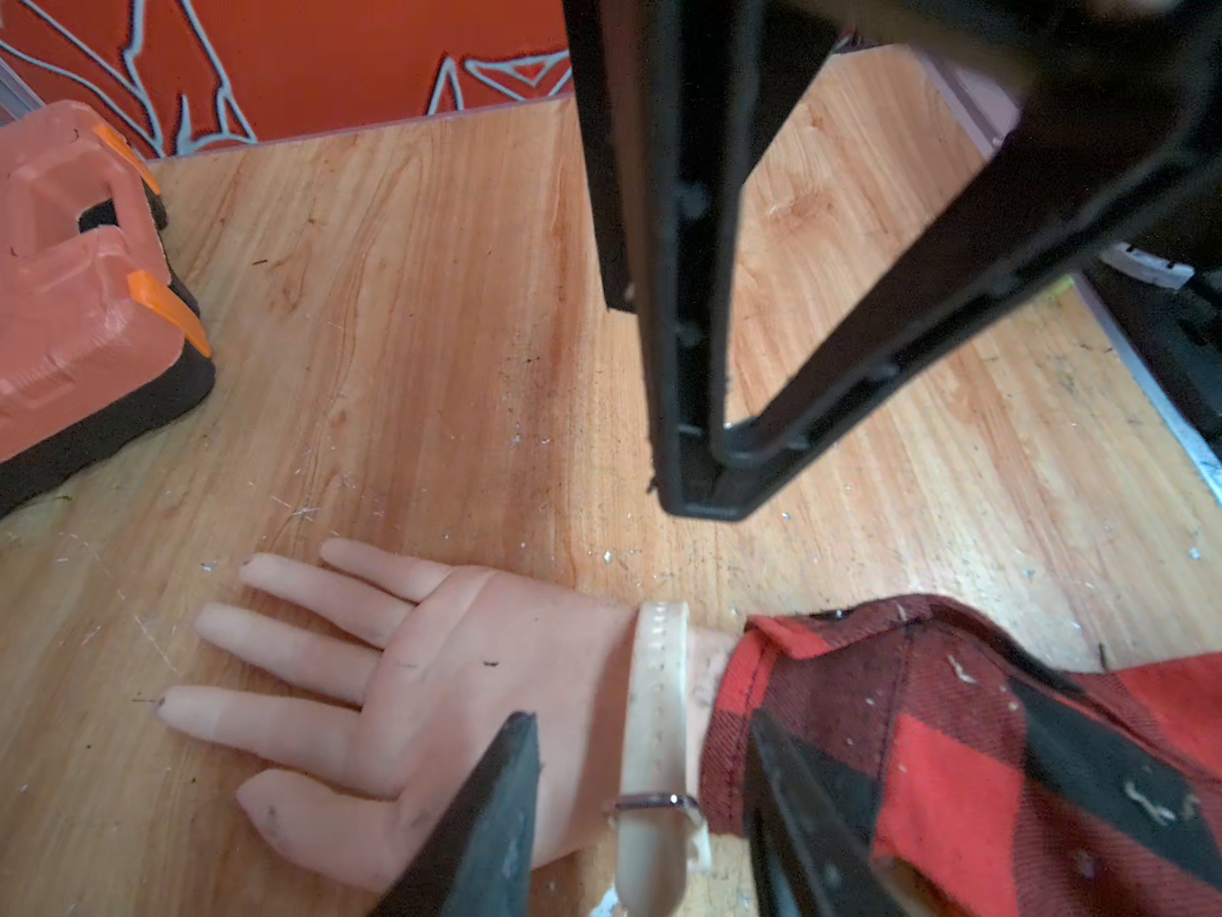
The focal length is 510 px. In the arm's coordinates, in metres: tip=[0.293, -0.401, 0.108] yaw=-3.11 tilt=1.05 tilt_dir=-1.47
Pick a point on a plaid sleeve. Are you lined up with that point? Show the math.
Plaid sleeve: at (1153, 788)
Going straight down, the gripper lands at: (654, 748)
Error right in the image ≈ 0.103 m
Error up in the image ≈ -0.009 m
Image right, in the arm's axes = (cos(yaw), sin(yaw)) = (cos(-3.11), sin(-3.11)) = (-1.000, -0.032)
Image up, in the arm's axes = (-sin(yaw), cos(yaw)) = (0.032, -1.000)
Move = error right · image right + error up · image up = 0.103 · (-1.000, -0.032) + (-0.009) · (0.032, -1.000) = (-0.103, 0.006) m
New position = tip + move = (0.293, -0.401) + (-0.103, 0.006) = (0.190, -0.395) m
Distance to move = √((-0.103)² + 0.006²) = 0.103 m
Lined up (within 0.02 m)? 0.103 ≥ 0.02, so no
